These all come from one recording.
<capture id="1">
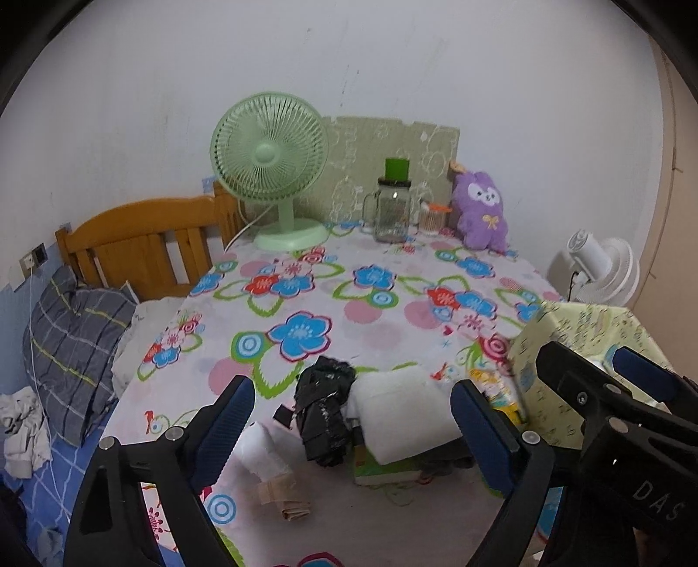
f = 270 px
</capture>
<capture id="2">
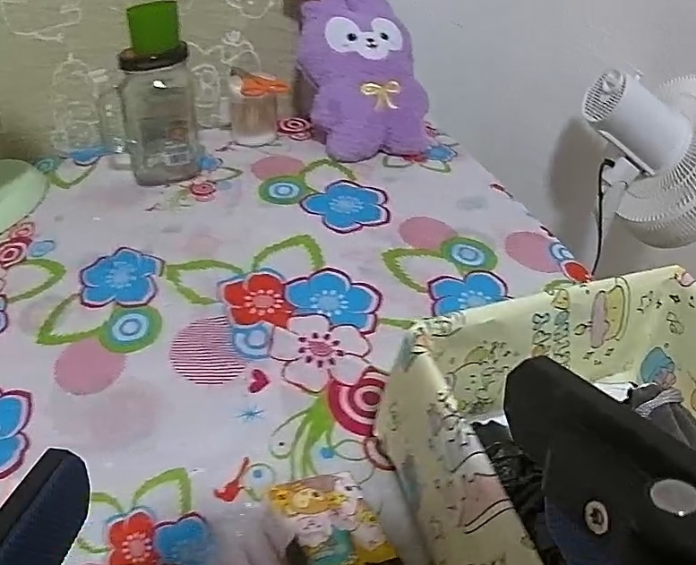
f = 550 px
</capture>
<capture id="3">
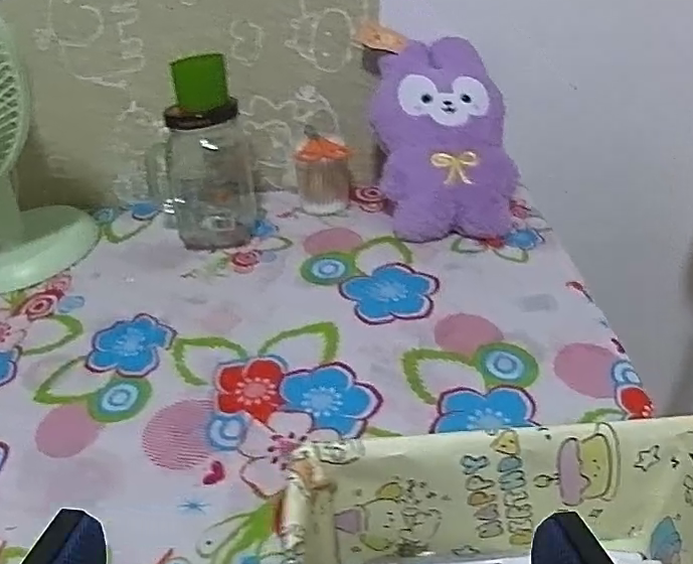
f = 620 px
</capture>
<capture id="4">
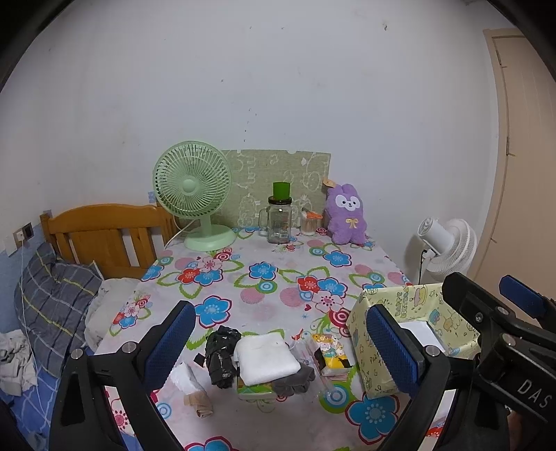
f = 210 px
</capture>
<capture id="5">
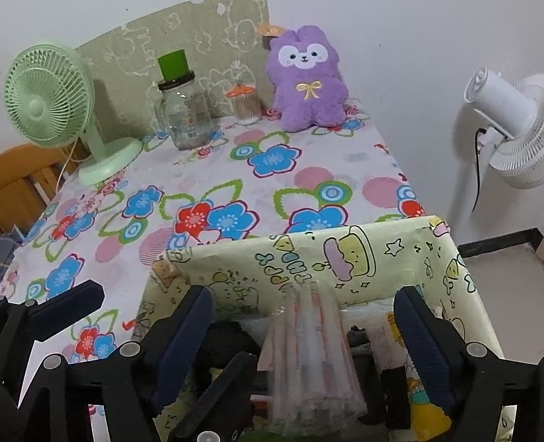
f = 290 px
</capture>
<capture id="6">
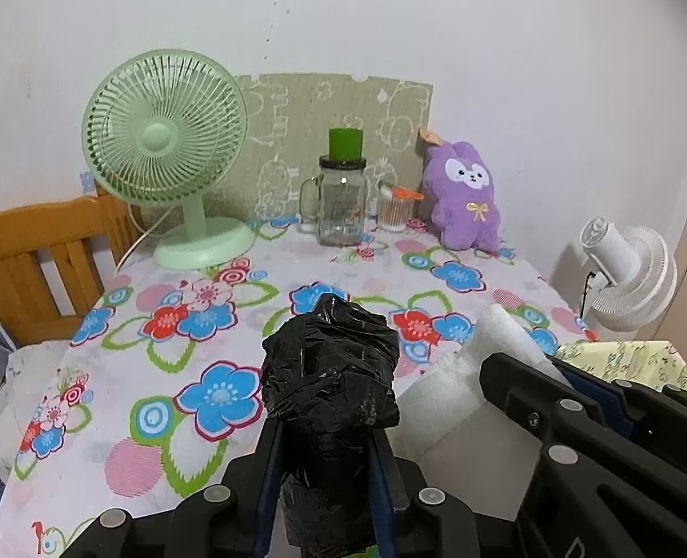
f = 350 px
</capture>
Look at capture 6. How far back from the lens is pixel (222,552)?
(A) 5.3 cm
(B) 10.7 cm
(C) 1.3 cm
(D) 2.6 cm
A
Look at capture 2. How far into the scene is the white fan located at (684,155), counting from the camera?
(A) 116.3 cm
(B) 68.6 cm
B
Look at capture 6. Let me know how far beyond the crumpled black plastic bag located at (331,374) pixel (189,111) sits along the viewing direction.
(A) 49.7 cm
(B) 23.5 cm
B
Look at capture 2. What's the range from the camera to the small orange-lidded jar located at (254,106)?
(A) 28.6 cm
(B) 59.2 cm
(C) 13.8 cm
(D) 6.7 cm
B
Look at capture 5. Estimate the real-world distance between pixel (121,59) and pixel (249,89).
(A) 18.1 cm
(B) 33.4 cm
B
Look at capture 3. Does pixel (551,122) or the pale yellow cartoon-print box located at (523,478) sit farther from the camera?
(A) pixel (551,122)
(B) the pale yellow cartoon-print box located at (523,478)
A
